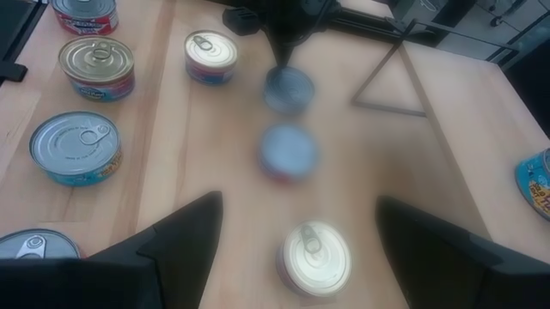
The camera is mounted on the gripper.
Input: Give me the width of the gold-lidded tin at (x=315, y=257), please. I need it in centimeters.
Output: 8.2 cm.
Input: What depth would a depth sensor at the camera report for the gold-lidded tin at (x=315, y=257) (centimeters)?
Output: 31.3 cm.
